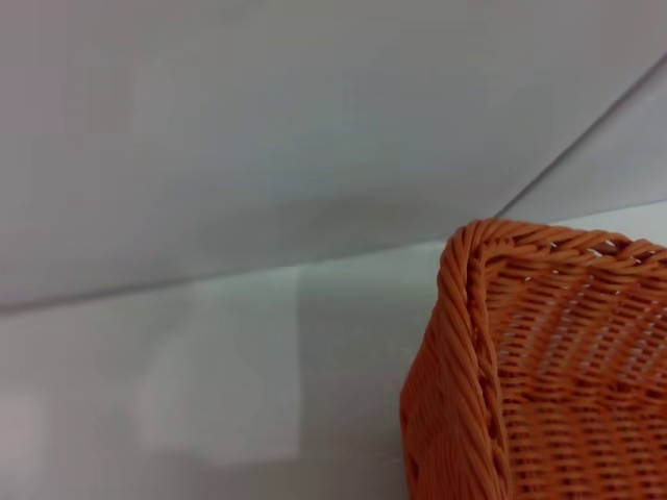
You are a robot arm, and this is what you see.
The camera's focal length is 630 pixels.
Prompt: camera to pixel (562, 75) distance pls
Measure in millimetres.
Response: 243 mm.

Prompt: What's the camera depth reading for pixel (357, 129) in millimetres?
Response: 224 mm.

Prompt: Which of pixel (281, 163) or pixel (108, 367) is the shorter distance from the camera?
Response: Pixel (281, 163).

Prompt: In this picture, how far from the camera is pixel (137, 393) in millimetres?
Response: 258 mm.

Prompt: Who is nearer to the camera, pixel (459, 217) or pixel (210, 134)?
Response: Pixel (210, 134).

